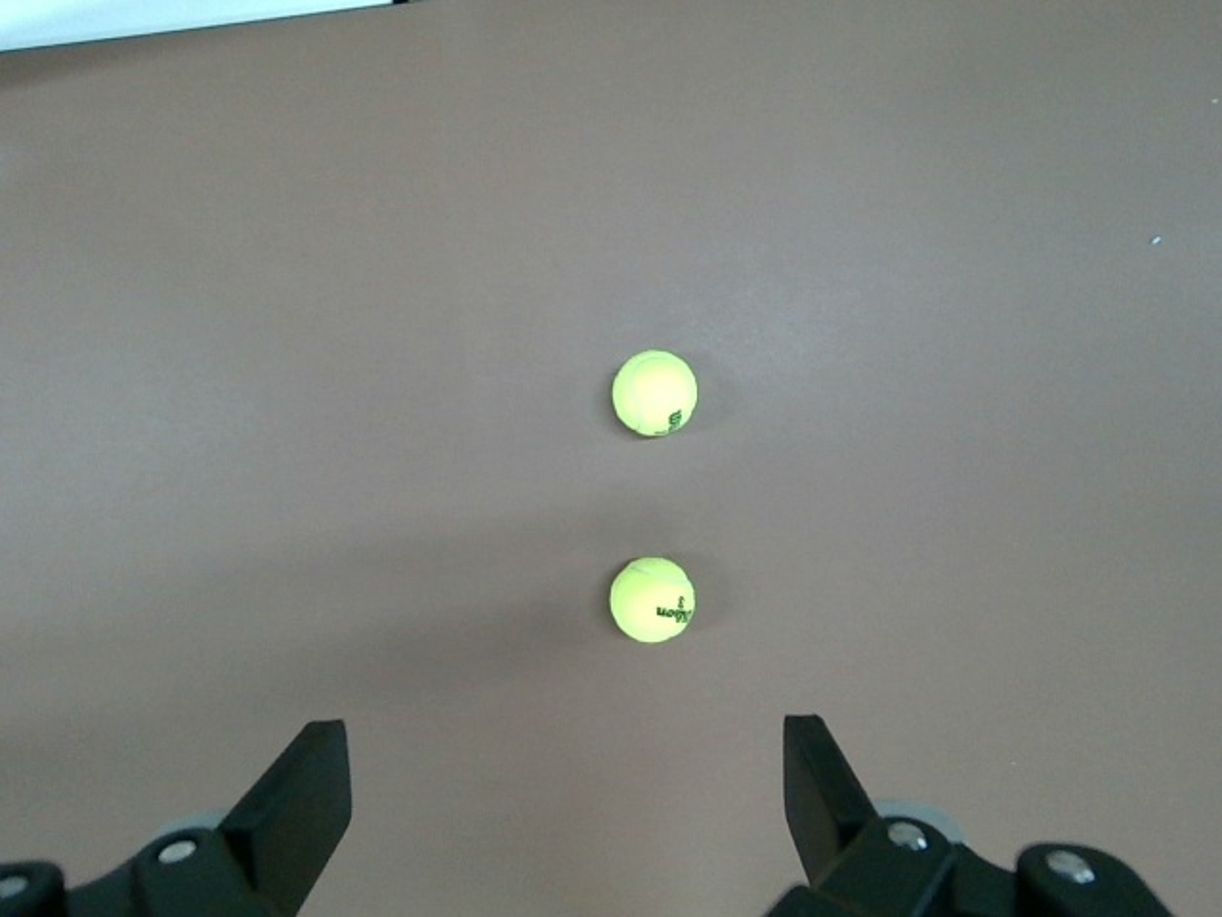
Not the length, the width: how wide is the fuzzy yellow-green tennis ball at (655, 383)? 6.4 centimetres
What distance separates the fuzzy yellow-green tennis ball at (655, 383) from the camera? 56.9 centimetres
